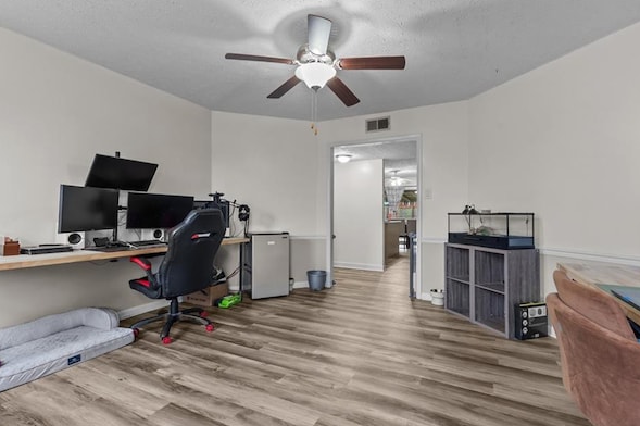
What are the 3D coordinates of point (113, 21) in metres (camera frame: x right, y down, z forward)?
(-1.59, -1.47, 2.26)

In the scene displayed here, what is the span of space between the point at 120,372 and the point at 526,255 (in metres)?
3.57

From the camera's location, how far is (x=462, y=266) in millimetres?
3529

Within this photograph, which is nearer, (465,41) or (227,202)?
(465,41)

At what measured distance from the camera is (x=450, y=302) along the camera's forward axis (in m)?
3.45

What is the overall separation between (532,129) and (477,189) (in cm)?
88

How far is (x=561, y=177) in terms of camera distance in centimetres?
270

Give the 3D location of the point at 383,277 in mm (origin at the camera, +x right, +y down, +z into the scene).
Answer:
(1178, 1212, 5417)

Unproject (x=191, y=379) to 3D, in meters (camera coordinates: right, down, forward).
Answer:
(-0.88, 1.15, 1.99)

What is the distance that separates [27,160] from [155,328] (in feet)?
6.08

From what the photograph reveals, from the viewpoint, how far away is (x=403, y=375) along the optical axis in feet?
6.68

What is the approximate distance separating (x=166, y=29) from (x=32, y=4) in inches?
33.6

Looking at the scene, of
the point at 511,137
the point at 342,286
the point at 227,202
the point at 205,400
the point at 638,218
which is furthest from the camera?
the point at 342,286

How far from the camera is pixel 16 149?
2420mm

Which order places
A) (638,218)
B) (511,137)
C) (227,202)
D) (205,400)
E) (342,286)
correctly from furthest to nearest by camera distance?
(342,286), (227,202), (511,137), (638,218), (205,400)

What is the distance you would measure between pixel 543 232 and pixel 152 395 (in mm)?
3559

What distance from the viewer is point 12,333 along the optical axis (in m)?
2.29

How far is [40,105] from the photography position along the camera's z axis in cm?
256

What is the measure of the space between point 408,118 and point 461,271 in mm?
2154

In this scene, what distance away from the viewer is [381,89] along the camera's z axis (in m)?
3.44

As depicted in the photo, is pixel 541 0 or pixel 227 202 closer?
pixel 541 0

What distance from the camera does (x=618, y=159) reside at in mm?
2289

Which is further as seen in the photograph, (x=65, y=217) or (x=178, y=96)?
(x=178, y=96)
